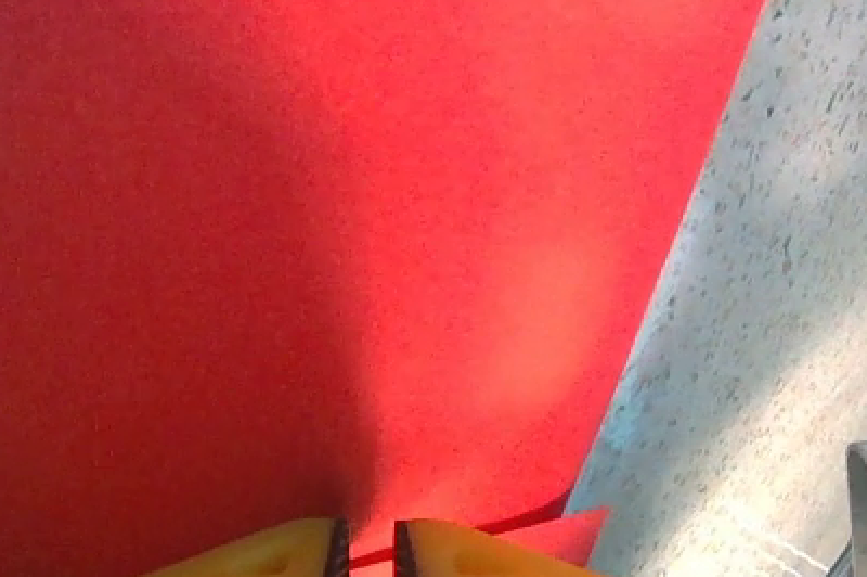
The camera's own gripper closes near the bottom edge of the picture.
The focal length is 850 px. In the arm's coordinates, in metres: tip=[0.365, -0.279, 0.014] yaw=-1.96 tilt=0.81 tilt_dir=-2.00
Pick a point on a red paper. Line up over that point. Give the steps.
Red paper: at (330, 44)
Where the gripper would land: (343, 538)
Offset right in the image ≈ 0.000 m
Offset up in the image ≈ 0.056 m
Image right, in the arm's axes = (cos(yaw), sin(yaw)) = (cos(-1.96), sin(-1.96)) = (-0.379, -0.925)
Image up, in the arm's axes = (-sin(yaw), cos(yaw)) = (0.925, -0.379)
Move = offset right × image right + offset up × image up = 0.000 × (-0.379, -0.925) + 0.056 × (0.925, -0.379) = (0.052, -0.021) m
Goal = tip + move = (0.365, -0.279) + (0.052, -0.021) = (0.417, -0.300) m
Length of the move = √(0.052² + (-0.021)²) = 0.056 m
Lined up before moving (within 0.02 m)? 0.056 ≥ 0.02, so no
